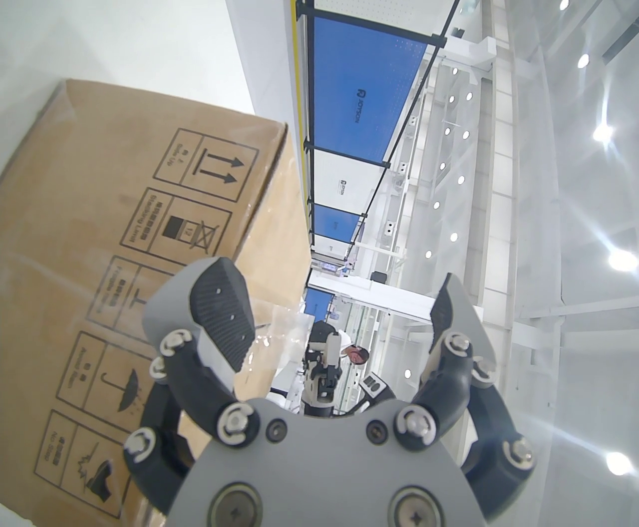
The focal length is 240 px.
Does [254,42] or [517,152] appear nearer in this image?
[254,42]

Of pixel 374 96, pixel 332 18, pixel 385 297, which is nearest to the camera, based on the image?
pixel 332 18

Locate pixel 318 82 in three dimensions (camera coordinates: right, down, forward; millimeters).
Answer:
(-63, -1738, 2223)

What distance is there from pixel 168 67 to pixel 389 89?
2490 millimetres

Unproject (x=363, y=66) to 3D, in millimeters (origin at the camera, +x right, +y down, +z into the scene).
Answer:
(331, -1708, 1996)

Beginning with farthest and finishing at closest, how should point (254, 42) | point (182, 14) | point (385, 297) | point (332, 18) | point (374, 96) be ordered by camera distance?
point (385, 297), point (374, 96), point (332, 18), point (254, 42), point (182, 14)

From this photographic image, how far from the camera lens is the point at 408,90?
2090 millimetres

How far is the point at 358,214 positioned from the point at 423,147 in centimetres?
407.7

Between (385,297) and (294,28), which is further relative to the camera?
(385,297)

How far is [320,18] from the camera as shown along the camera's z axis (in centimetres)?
173.6

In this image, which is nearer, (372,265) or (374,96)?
(374,96)

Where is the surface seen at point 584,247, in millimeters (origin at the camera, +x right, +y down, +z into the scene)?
(3983, -242, 3367)

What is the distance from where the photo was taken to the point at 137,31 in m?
0.17

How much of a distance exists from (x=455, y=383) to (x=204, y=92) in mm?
361

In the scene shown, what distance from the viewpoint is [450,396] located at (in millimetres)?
70

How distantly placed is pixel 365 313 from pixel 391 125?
5.23 metres

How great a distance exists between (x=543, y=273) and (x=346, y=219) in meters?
3.54

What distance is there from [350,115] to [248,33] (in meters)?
1.41

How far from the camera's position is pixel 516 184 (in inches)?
183.23

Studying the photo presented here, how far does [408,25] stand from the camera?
64.68 inches

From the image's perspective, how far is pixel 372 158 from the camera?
296.9 cm

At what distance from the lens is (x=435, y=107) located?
661.5 cm

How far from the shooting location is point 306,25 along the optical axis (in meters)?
1.80
